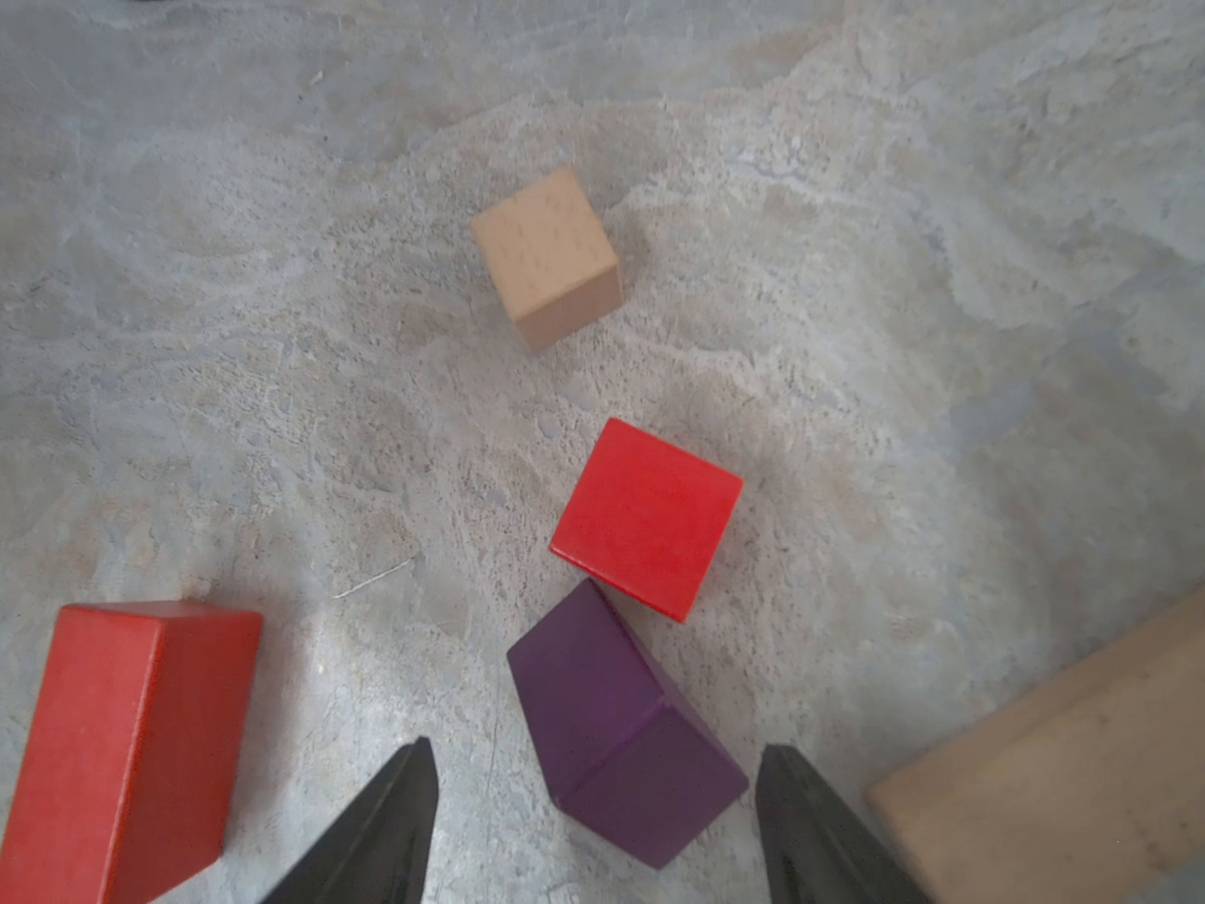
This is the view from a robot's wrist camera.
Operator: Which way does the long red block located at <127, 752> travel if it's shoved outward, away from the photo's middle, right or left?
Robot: Left
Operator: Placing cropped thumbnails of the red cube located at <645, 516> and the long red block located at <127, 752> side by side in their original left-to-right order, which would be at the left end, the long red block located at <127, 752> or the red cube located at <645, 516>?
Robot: The long red block
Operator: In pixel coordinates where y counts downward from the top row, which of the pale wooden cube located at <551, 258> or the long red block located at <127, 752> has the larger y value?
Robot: The long red block
